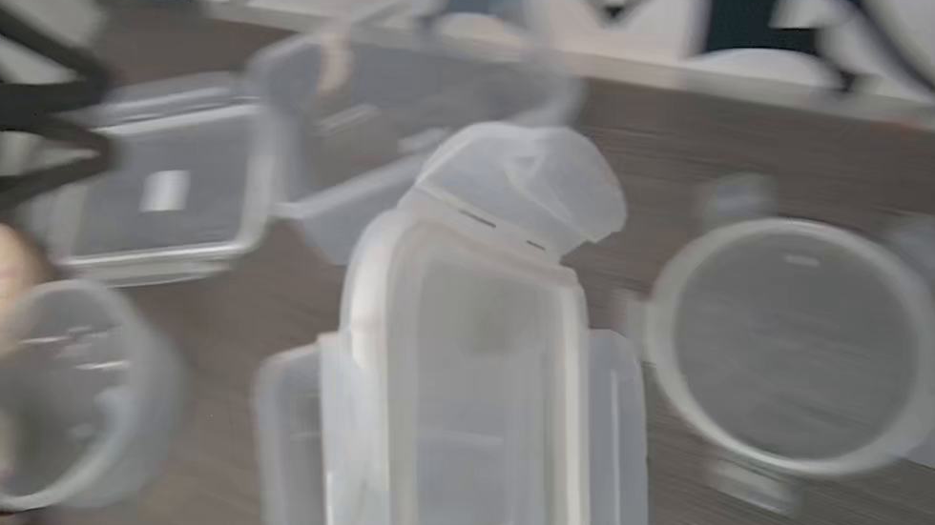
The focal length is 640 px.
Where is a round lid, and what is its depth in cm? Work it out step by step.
Location: (797, 330)
Opposite edges: (774, 467), (830, 226)
Size in pixels = sqrt((830 - 774)^2 + (467 - 226)^2) = 247 px
True size ≈ 15.7 cm
Distance from the camera = focal length * true size / size in pixels = 640 * 15.7 / 247 = 40.7 cm
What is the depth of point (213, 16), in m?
0.707
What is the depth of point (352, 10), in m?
0.638
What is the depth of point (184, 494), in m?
0.506
